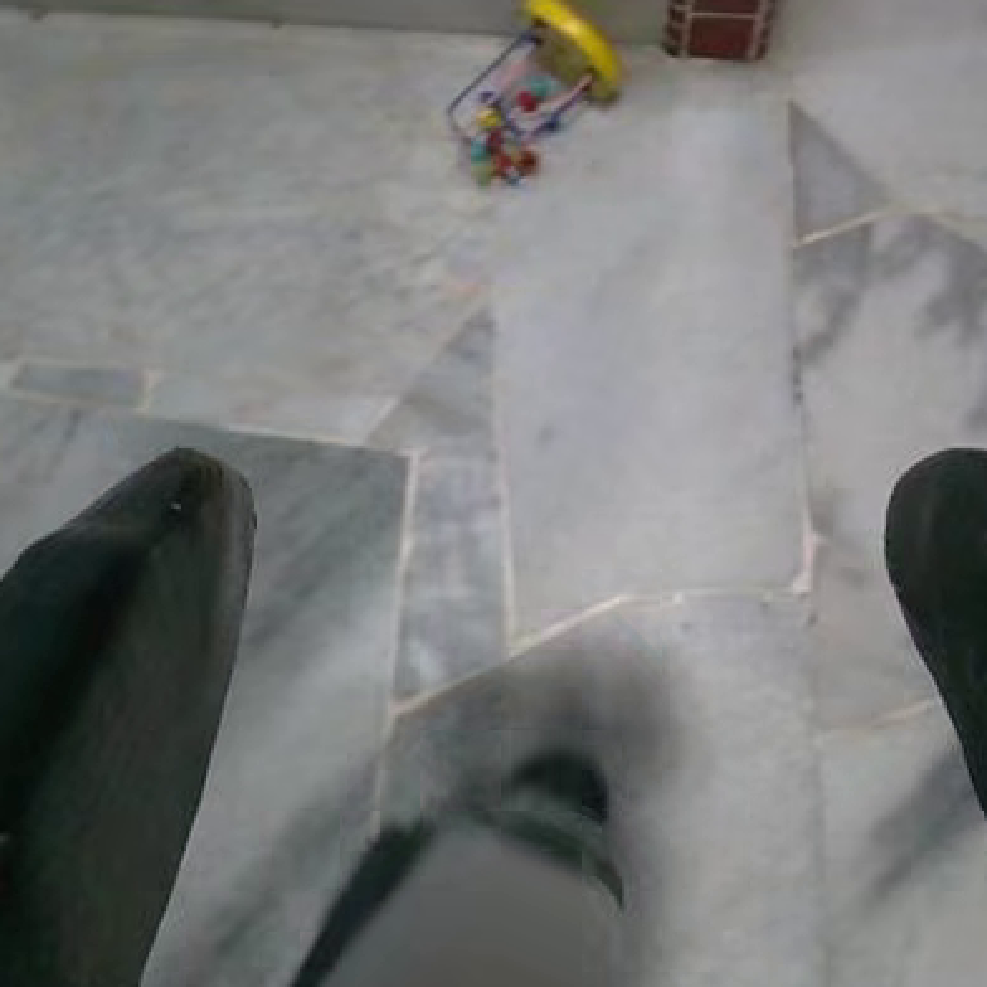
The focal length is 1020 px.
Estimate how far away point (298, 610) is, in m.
0.681
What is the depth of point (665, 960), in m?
0.609
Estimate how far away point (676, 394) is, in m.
0.695
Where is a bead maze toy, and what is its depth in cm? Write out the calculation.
Location: (560, 64)
Edges: (466, 151), (592, 25)
Size in the image = √((592 - 466)² + (151 - 25)²) = 178 px
True size ≈ 13.0 cm
Distance = focal length × true size / size in the image = 1020 × 13.0 / 178 = 74.5 cm
